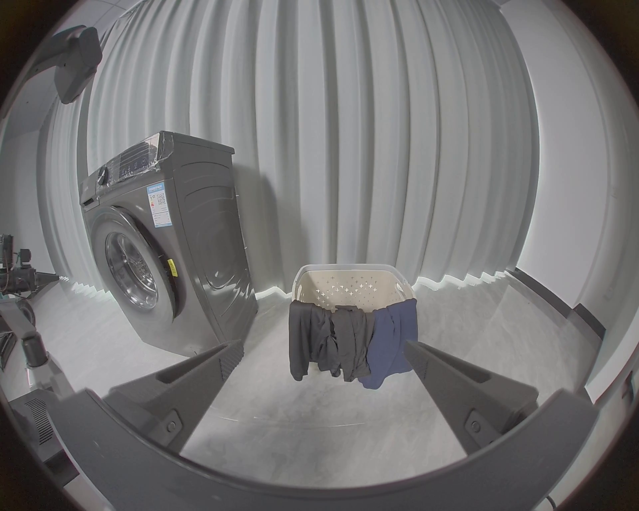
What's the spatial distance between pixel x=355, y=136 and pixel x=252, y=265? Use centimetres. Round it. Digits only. 86
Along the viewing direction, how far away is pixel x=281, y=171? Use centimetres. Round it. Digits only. 78
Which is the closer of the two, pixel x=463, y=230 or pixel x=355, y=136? pixel x=355, y=136
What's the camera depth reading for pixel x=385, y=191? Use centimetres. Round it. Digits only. 85
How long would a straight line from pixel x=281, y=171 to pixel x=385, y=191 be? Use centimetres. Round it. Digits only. 54
